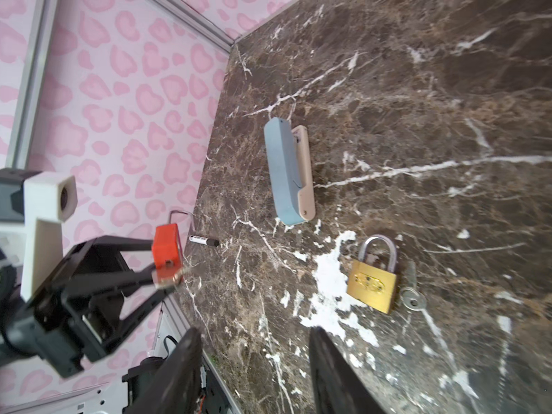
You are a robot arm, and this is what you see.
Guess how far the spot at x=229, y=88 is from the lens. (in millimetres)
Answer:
617 millimetres
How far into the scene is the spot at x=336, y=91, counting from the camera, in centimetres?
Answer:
35.6 centimetres
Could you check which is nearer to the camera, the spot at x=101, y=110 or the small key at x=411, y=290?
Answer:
the small key at x=411, y=290
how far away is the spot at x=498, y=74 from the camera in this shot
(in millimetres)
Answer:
229 millimetres
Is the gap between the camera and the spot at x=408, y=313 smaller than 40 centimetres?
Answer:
yes
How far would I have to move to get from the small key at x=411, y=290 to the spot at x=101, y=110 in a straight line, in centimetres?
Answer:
70.3 centimetres
